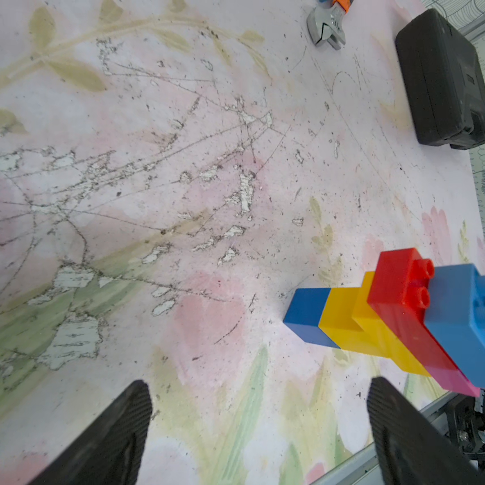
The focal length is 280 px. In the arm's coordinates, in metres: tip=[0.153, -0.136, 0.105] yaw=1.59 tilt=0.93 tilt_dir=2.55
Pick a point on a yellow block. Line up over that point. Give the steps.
Yellow block: at (343, 330)
Spot straight below the gripper: (165, 359)
Offset right in the image ≈ 0.097 m
Offset up in the image ≈ 0.015 m
Image right, in the arm's axes = (cos(yaw), sin(yaw)) = (cos(1.59), sin(1.59)) = (-0.019, 1.000)
Image up, in the arm's axes = (-sin(yaw), cos(yaw)) = (-1.000, -0.019)
Move = offset right × image right + offset up × image up = 0.097 × (-0.019, 1.000) + 0.015 × (-1.000, -0.019) = (-0.017, 0.097) m
Goal = tip + move = (0.153, -0.136) + (-0.017, 0.097) = (0.136, -0.039) m
Length of the move = √((-0.017)² + 0.097²) = 0.098 m
Lined up already (within 0.02 m)? 0.098 ≥ 0.02, so no
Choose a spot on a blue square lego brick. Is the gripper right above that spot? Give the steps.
Blue square lego brick: at (460, 320)
Spot straight below the gripper: (165, 359)
Offset right in the image ≈ 0.083 m
Offset up in the image ≈ 0.022 m
Image right, in the arm's axes = (cos(yaw), sin(yaw)) = (cos(1.59), sin(1.59)) = (-0.019, 1.000)
Image up, in the arm's axes = (-sin(yaw), cos(yaw)) = (-1.000, -0.019)
Move = offset right × image right + offset up × image up = 0.083 × (-0.019, 1.000) + 0.022 × (-1.000, -0.019) = (-0.024, 0.083) m
Goal = tip + move = (0.153, -0.136) + (-0.024, 0.083) = (0.129, -0.053) m
Length of the move = √((-0.024)² + 0.083²) = 0.086 m
Lined up (within 0.02 m)? 0.086 ≥ 0.02, so no
